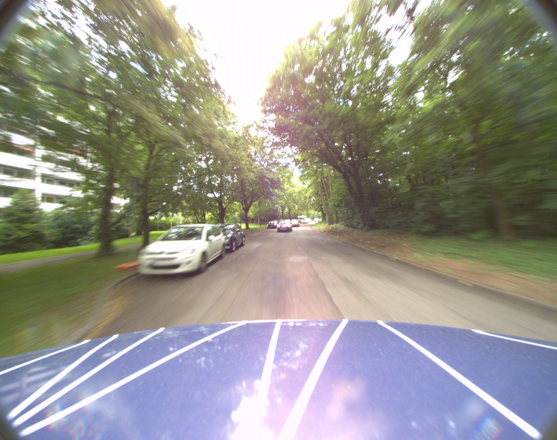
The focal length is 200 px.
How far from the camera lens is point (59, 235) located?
19944 millimetres

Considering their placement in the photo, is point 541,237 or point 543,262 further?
point 541,237

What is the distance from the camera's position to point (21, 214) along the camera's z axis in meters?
16.3

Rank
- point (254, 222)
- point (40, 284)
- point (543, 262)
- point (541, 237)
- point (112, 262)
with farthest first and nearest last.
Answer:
point (254, 222)
point (112, 262)
point (541, 237)
point (40, 284)
point (543, 262)

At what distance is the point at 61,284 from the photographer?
17.3 ft

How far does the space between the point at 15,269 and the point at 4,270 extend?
0.27 m

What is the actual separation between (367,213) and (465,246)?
24.8 feet

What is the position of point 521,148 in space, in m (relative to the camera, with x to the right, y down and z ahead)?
(6.28, -1.90, 5.09)

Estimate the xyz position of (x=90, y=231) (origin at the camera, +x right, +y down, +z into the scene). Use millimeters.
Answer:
(-22665, 1116, 23454)

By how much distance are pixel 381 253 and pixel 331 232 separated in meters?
11.6

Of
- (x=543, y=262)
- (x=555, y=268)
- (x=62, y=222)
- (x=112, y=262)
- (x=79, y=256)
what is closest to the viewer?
(x=555, y=268)

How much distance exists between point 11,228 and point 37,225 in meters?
1.83

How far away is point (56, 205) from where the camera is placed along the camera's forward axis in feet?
91.5

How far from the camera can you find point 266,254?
9.93m

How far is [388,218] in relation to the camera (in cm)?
1338

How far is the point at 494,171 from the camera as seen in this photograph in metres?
5.86

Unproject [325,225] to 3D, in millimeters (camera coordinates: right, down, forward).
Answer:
(8028, 530, 33896)

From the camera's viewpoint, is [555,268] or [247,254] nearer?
[555,268]

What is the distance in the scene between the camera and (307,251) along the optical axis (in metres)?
10.6

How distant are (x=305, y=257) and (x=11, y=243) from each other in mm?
23445

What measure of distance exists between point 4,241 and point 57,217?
27.2 ft

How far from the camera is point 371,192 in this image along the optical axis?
1778 centimetres
